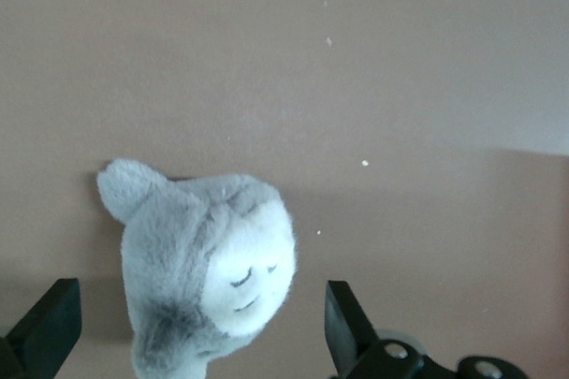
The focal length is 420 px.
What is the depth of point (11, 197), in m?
0.20
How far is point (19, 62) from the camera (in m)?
0.20
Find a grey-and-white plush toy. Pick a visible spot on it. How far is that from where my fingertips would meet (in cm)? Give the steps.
Where the fingertips would meet: at (202, 304), depth ≈ 16.4 cm
Grey-and-white plush toy: at (207, 247), depth ≈ 16.2 cm
Ahead = object depth − fingertip depth = 16.2 − 16.4 = -0.2 cm
Right of the fingertips ≈ 0.2 cm
Down from the fingertips ≈ -2.3 cm
Total distance = √(ahead² + right² + down²) = √((-0.2)² + 0.2² + (-2.3)²) = 2.3 cm
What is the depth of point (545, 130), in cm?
35.4
